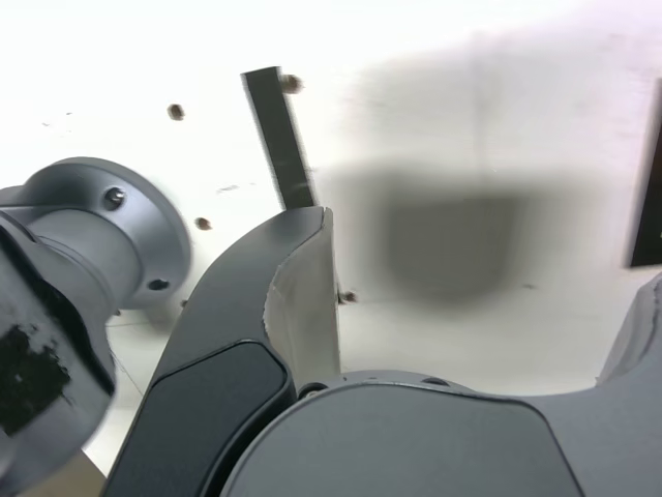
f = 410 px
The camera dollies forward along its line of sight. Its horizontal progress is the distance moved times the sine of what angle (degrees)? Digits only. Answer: 33
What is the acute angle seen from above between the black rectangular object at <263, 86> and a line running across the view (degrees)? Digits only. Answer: 77
